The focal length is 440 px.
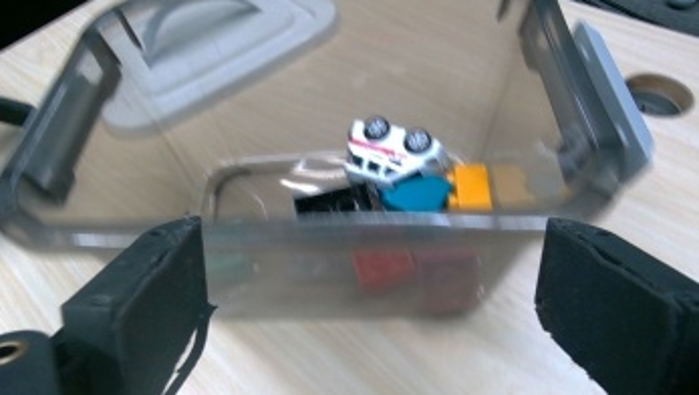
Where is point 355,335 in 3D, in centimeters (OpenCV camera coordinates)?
(0.3, 8.0, 25.3)

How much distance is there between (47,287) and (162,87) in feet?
0.522

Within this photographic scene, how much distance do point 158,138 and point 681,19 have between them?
1.649m

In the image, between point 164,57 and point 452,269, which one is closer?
point 452,269

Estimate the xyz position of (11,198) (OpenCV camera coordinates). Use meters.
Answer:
(-0.131, 0.000, 0.164)

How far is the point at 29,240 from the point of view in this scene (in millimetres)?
153

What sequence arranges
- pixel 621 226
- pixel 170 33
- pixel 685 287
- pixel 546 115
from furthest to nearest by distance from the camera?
pixel 621 226
pixel 170 33
pixel 546 115
pixel 685 287

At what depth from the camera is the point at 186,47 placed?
0.261 metres

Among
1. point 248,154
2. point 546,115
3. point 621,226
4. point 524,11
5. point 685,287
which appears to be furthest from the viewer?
point 248,154

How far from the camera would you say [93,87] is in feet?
0.737

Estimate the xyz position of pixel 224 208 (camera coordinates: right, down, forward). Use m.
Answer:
(-0.090, 0.008, 0.314)

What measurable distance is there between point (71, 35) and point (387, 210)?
0.421m

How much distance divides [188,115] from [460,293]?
0.208 meters

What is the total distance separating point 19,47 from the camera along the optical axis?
0.461 meters

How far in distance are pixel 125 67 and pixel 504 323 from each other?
0.854ft

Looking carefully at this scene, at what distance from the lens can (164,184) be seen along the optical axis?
287mm

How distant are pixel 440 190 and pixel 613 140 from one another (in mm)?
116

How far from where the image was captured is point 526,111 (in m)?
0.216

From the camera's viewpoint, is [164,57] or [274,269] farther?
[164,57]

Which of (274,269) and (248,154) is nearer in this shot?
(274,269)

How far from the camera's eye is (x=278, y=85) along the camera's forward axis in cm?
28.9

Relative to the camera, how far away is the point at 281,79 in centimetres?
28.5

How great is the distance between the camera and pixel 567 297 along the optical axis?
0.089 m
